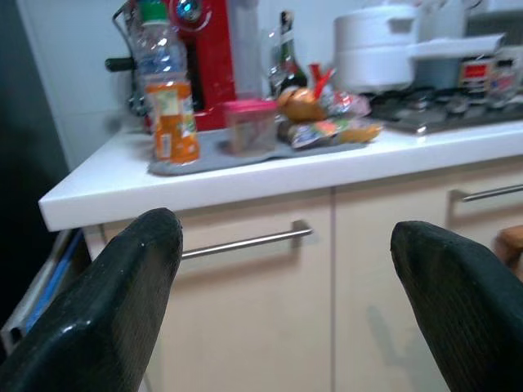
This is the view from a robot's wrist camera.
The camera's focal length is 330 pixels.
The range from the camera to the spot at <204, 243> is 17in.
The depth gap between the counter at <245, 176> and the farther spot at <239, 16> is 10in.
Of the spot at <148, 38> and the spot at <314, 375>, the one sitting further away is the spot at <314, 375>.
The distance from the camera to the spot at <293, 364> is 22in.
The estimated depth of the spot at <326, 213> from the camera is 18in.
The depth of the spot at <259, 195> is 16in.
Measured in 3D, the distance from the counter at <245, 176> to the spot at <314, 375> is 15in.
